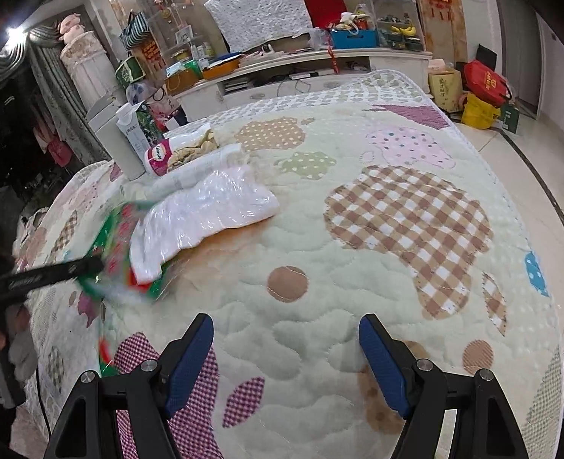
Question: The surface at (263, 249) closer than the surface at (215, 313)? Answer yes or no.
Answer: No

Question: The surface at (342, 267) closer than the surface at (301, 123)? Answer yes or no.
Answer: Yes

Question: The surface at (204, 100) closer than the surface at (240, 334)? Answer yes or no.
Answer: No

